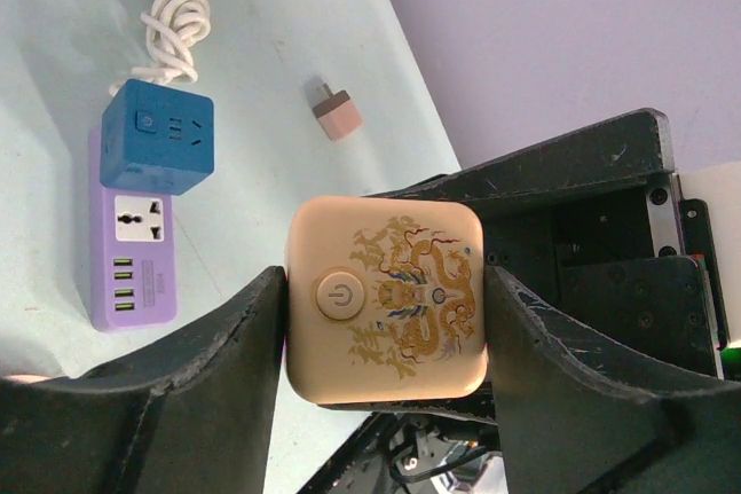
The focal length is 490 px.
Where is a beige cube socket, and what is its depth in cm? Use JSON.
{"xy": [384, 256], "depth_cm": 13.7}
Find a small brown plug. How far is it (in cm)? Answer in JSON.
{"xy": [337, 115], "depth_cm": 54.0}
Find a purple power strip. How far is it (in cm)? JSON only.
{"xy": [131, 216], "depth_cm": 35.7}
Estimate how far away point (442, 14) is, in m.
0.732
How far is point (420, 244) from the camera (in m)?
0.140
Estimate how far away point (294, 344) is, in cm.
12.9
